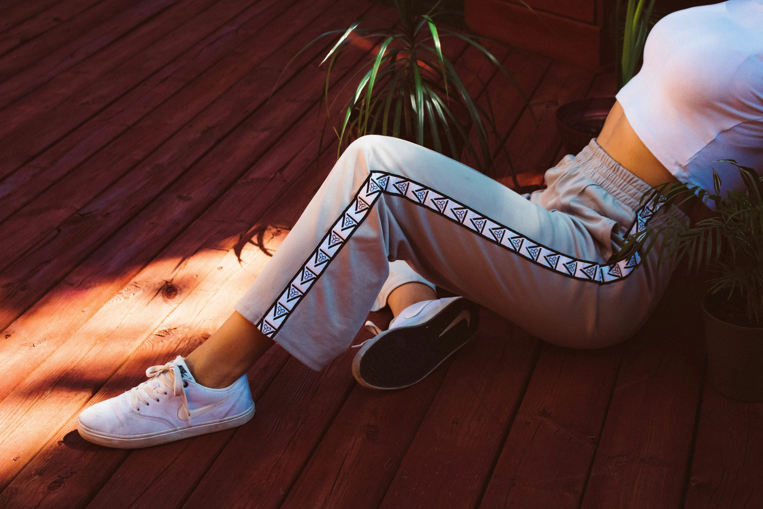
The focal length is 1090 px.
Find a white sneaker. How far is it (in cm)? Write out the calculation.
Pixel: (166, 409)
Edges: (79, 424), (250, 395)
Size in pixels = sqrt((250 - 79)**2 + (424 - 395)**2) = 173 px
Real size ~ 25.5 cm
Distance from the camera = focal length * real size / size in pixels = 1090 * 25.5 / 173 = 160.7 cm
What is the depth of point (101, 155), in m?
2.344
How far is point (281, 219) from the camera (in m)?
2.100
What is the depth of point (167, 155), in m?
2.331
